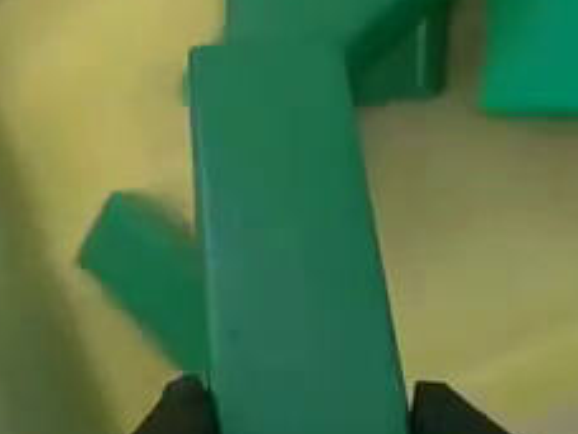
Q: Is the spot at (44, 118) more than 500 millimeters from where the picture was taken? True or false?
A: False.
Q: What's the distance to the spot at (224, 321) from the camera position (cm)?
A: Somewhere near 10.0 centimeters.
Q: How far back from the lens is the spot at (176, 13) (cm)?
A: Estimated at 23.0 centimeters.
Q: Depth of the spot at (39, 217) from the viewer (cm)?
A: Maybe 25.5 centimeters.
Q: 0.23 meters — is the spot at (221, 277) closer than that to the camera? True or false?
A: True.
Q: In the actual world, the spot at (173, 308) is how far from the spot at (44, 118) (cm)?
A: Looks like 8.7 centimeters.
